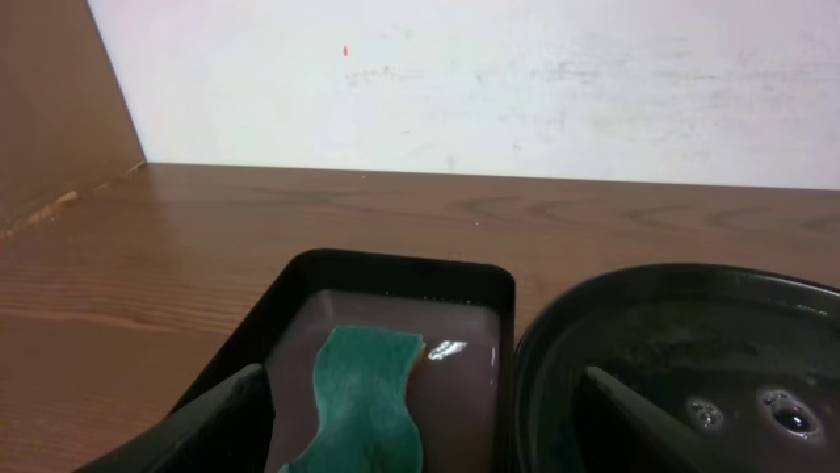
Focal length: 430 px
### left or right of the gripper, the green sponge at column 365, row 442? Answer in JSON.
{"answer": "left"}

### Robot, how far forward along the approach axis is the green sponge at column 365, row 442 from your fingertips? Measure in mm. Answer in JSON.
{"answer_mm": 88}

